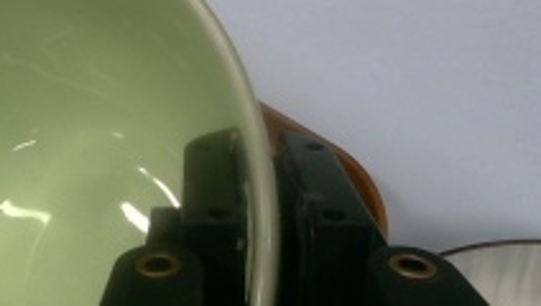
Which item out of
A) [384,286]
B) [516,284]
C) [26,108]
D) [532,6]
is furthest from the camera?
[532,6]

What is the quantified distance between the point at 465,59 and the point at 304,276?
188 millimetres

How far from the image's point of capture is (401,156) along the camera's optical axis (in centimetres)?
22.0

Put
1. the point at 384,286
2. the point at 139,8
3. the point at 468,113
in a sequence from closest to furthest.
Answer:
the point at 384,286
the point at 139,8
the point at 468,113

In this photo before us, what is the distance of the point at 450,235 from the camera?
0.676 ft

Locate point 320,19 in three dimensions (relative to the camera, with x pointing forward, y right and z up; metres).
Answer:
(0.249, 0.021, 0.059)

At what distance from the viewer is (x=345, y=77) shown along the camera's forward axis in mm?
235

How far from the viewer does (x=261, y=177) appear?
3.37 inches

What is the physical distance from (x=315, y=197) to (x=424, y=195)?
139mm

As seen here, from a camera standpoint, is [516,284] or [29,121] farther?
[516,284]

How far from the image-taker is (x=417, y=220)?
0.682 ft

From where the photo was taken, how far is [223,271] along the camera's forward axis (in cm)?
7.6

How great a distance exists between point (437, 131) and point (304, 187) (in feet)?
0.495

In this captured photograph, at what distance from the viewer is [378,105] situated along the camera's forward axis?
0.753 feet

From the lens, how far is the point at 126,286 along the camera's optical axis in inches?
2.58

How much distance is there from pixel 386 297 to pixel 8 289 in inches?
5.33

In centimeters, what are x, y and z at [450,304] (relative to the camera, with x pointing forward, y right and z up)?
(6.6, 2.0, -1.7)

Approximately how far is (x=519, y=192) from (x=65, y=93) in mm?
164

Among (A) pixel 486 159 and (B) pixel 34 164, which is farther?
(A) pixel 486 159

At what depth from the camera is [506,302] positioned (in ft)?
0.599

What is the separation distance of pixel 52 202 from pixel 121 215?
2.3 cm

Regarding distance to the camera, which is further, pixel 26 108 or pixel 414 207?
pixel 414 207

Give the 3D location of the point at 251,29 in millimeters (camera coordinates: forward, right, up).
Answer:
(245, -9, 54)
